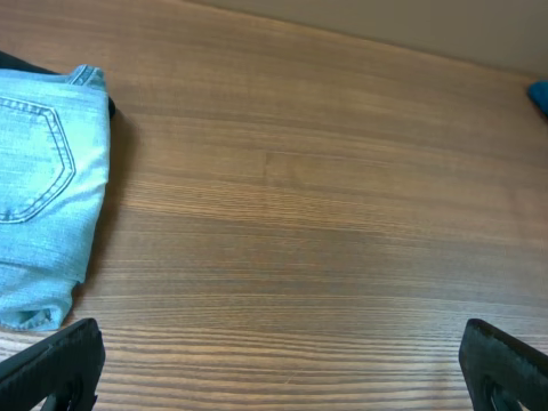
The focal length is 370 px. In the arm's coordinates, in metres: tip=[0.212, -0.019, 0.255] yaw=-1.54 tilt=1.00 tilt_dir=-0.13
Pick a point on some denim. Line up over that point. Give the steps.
Denim: pixel (14, 125)
Going straight down, the gripper lands at: (209, 396)
Error right in the image ≈ -0.203 m
Error up in the image ≈ 0.212 m
Image right, in the arm's axes = (cos(yaw), sin(yaw)) = (cos(-1.54), sin(-1.54)) = (0.031, -1.000)
Image up, in the arm's axes = (-sin(yaw), cos(yaw)) = (1.000, 0.031)
Move = error right × image right + error up × image up = -0.203 × (0.031, -1.000) + 0.212 × (1.000, 0.031) = (0.206, 0.210) m
Target = tip + move = (0.212, -0.019) + (0.206, 0.210) = (0.418, 0.191) m
Length of the move = √(0.206² + 0.210²) = 0.294 m
Lined up before moving (within 0.02 m)? 0.294 ≥ 0.02, so no
